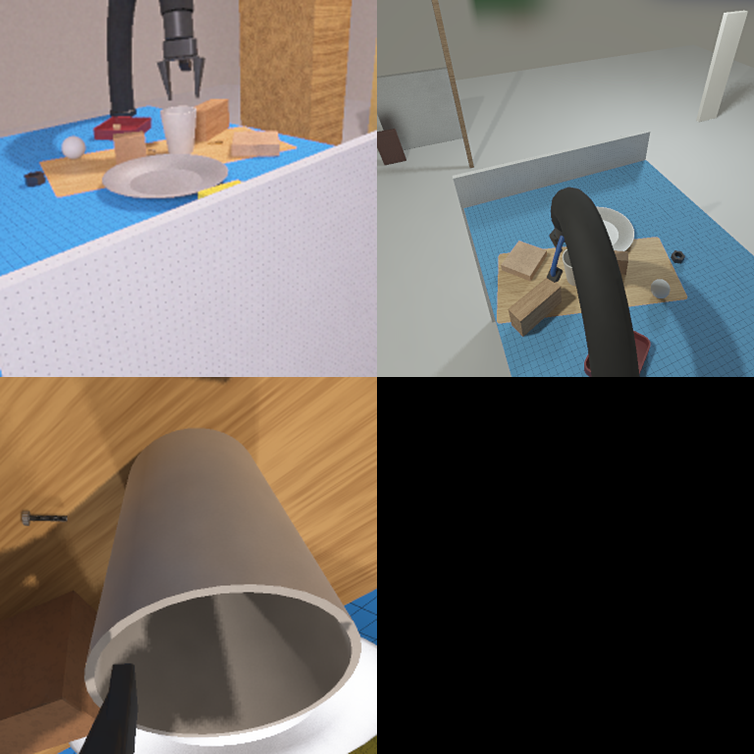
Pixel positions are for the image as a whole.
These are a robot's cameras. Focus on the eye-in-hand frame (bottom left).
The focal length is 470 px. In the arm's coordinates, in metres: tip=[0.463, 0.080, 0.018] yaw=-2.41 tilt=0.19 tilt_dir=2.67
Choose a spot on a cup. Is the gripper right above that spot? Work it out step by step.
Cup: at (223, 640)
Going straight down, the gripper lands at: (211, 447)
Gap right in the image ≈ 0.002 m
Gap up in the image ≈ -0.064 m
Image right, in the arm's axes = (cos(yaw), sin(yaw)) = (cos(-2.41), sin(-2.41)) = (-0.744, -0.668)
Image up, in the arm's axes = (-sin(yaw), cos(yaw)) = (0.668, -0.744)
Move = gap right · image right + gap up · image up = 0.002 · (-0.744, -0.668) + (-0.064) · (0.668, -0.744) = (-0.044, 0.046) m
Target = tip + move = (0.463, 0.080) + (-0.044, 0.046) = (0.419, 0.126) m
Length of the move = √((-0.044)² + 0.046²) = 0.064 m
Lined up (within 0.02 m)? 0.064 ≥ 0.02, so no
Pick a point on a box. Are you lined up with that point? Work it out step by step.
Box: at (29, 682)
Going straight down, the gripper lands at: (211, 447)
Gap right in the image ≈ -0.093 m
Gap up in the image ≈ -0.106 m
Image right, in the arm's axes = (cos(yaw), sin(yaw)) = (cos(-2.41), sin(-2.41)) = (-0.744, -0.668)
Image up, in the arm's axes = (-sin(yaw), cos(yaw)) = (0.668, -0.744)
Move = gap right · image right + gap up · image up = -0.093 · (-0.744, -0.668) + (-0.106) · (0.668, -0.744) = (-0.002, 0.141) m
Target = tip + move = (0.463, 0.080) + (-0.002, 0.141) = (0.461, 0.221) m
Length of the move = √((-0.002)² + 0.141²) = 0.141 m
Lined up (within 0.02 m)? 0.141 ≥ 0.02, so no
